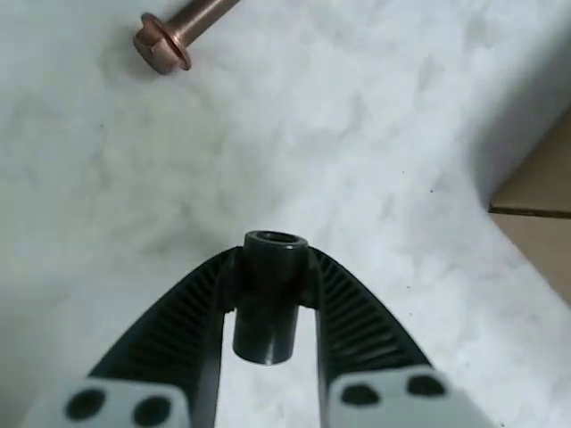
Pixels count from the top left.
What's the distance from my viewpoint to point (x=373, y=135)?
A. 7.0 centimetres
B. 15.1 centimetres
B
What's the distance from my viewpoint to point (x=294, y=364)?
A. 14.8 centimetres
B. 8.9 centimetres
A
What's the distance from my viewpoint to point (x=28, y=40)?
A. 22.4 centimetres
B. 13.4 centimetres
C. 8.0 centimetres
B
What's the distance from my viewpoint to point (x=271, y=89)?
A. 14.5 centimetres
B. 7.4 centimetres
A
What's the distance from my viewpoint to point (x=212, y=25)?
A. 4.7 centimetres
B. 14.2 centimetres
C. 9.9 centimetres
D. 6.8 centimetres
B
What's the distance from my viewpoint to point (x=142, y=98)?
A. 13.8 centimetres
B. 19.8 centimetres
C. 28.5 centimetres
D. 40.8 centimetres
A
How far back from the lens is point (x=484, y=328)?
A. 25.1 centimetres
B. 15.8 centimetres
B
